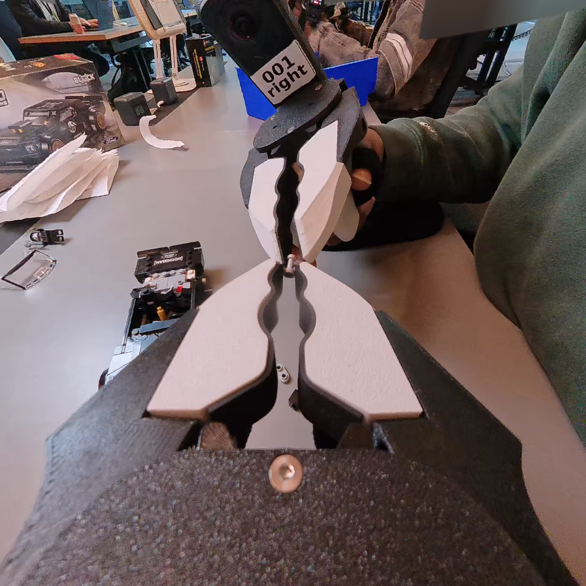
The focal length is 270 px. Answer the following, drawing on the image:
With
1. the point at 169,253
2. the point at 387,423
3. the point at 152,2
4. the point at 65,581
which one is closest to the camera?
the point at 65,581

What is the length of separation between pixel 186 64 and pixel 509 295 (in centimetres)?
518.5

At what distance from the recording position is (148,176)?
18.42 inches

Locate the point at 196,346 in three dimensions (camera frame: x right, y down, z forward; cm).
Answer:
(-2.8, 1.6, 8.0)

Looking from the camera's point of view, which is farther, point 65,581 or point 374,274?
point 374,274

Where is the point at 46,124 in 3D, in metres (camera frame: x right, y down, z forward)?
(-0.419, -0.286, 0.453)

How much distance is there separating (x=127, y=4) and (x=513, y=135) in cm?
658.4

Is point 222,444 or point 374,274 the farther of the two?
point 374,274

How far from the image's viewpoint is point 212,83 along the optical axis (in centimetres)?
97.9

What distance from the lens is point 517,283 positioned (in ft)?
0.727

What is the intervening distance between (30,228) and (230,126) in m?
0.464

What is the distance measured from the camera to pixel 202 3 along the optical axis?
0.483 feet

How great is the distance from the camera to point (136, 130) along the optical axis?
651 millimetres

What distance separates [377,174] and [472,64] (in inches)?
34.86

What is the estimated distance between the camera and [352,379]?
2.84 inches

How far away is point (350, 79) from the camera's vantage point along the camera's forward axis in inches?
24.54

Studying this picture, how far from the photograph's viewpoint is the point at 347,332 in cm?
8.6

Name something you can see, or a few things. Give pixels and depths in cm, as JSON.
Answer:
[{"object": "table", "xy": [183, 202], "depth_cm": 40.4}]
